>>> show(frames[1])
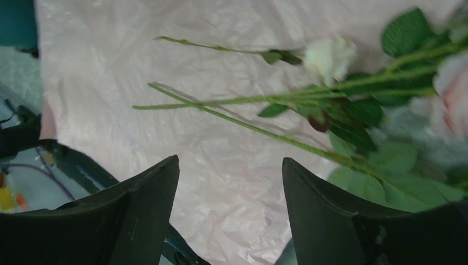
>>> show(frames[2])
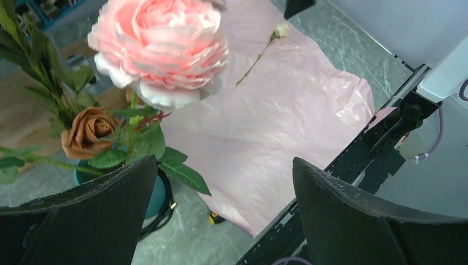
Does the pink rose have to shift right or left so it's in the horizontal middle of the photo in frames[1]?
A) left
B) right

A)

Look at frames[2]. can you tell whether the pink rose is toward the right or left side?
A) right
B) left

B)

